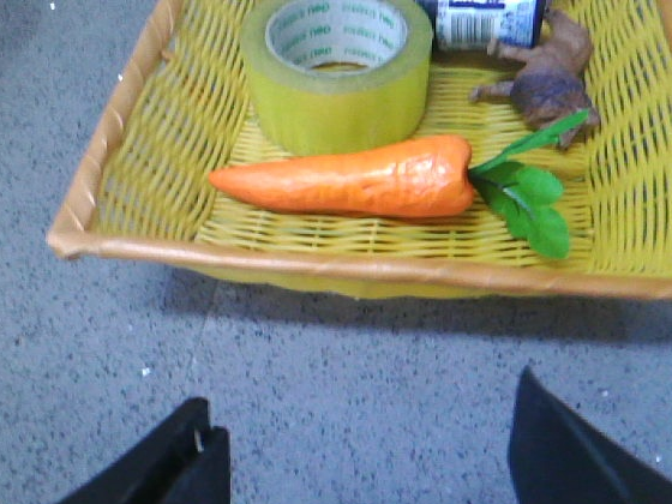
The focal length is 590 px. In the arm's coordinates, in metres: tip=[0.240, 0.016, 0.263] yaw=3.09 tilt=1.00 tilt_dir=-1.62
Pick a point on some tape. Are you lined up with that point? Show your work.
Tape: at (331, 54)
Spot straight below the gripper: below the picture
Error right in the picture ≈ -0.017 m
Error up in the picture ≈ 0.313 m
Picture right, in the arm's axes = (cos(yaw), sin(yaw)) = (cos(3.09), sin(3.09)) = (-0.999, 0.052)
Picture up, in the arm's axes = (-sin(yaw), cos(yaw)) = (-0.052, -0.999)
Move = error right * picture right + error up * picture up = -0.017 * (-0.999, 0.052) + 0.313 * (-0.052, -0.999) = (0.001, -0.314) m
New position = tip + move = (0.240, 0.016) + (0.001, -0.314) = (0.241, -0.298) m
Length of the move = sqrt(0.001^2 + (-0.314)^2) = 0.314 m
Lined up (within 0.02 m)? 0.314 >= 0.02, so no
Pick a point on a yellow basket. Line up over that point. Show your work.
Yellow basket: at (178, 120)
Spot straight below the gripper: below the picture
Error right in the picture ≈ -0.100 m
Error up in the picture ≈ 0.221 m
Picture right, in the arm's axes = (cos(yaw), sin(yaw)) = (cos(3.09), sin(3.09)) = (-0.999, 0.052)
Picture up, in the arm's axes = (-sin(yaw), cos(yaw)) = (-0.052, -0.999)
Move = error right * picture right + error up * picture up = -0.100 * (-0.999, 0.052) + 0.221 * (-0.052, -0.999) = (0.088, -0.226) m
New position = tip + move = (0.240, 0.016) + (0.088, -0.226) = (0.328, -0.210) m
Length of the move = sqrt(0.088^2 + (-0.226)^2) = 0.243 m
Lined up already (within 0.02 m)? 0.243 >= 0.02, so no
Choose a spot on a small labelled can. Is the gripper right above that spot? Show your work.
Small labelled can: at (466, 24)
Spot straight below the gripper: below the picture
Error right in the picture ≈ 0.068 m
Error up in the picture ≈ 0.304 m
Picture right, in the arm's axes = (cos(yaw), sin(yaw)) = (cos(3.09), sin(3.09)) = (-0.999, 0.052)
Picture up, in the arm's axes = (-sin(yaw), cos(yaw)) = (-0.052, -0.999)
Move = error right * picture right + error up * picture up = 0.068 * (-0.999, 0.052) + 0.304 * (-0.052, -0.999) = (-0.084, -0.300) m
New position = tip + move = (0.240, 0.016) + (-0.084, -0.300) = (0.156, -0.284) m
Length of the move = sqrt((-0.084)^2 + (-0.300)^2) = 0.312 m
Lined up (within 0.02 m)? 0.312 >= 0.02, so no
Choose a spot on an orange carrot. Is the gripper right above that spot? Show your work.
Orange carrot: at (412, 179)
Spot straight below the gripper: below the picture
Error right in the picture ≈ 0.025 m
Error up in the picture ≈ 0.172 m
Picture right, in the arm's axes = (cos(yaw), sin(yaw)) = (cos(3.09), sin(3.09)) = (-0.999, 0.052)
Picture up, in the arm's axes = (-sin(yaw), cos(yaw)) = (-0.052, -0.999)
Move = error right * picture right + error up * picture up = 0.025 * (-0.999, 0.052) + 0.172 * (-0.052, -0.999) = (-0.034, -0.171) m
New position = tip + move = (0.240, 0.016) + (-0.034, -0.171) = (0.206, -0.155) m
Length of the move = sqrt((-0.034)^2 + (-0.171)^2) = 0.174 m
Lined up (within 0.02 m)? 0.174 >= 0.02, so no
